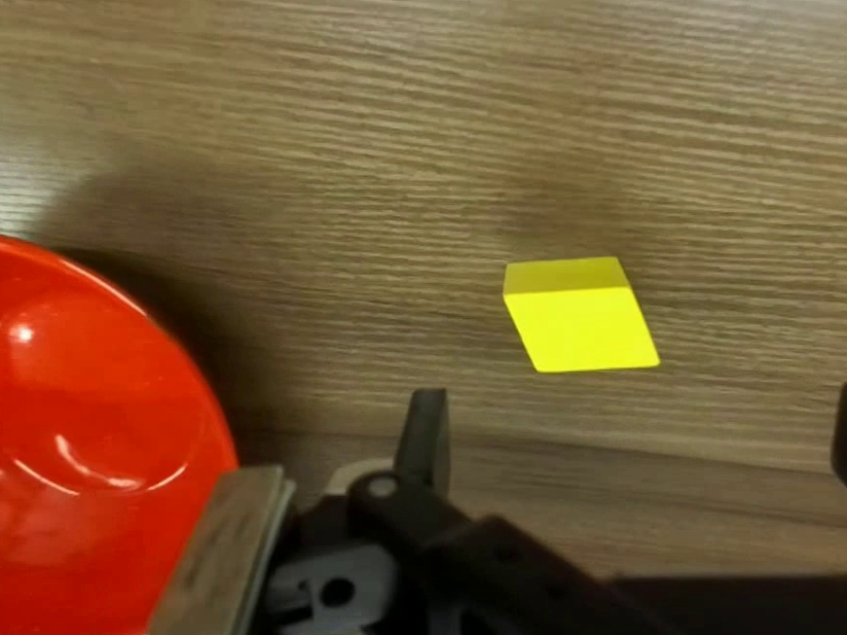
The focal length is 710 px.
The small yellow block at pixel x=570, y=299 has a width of four centimetres.
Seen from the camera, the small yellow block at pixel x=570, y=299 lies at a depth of twenty-three centimetres.
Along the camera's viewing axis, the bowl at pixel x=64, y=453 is twenty-nine centimetres out.
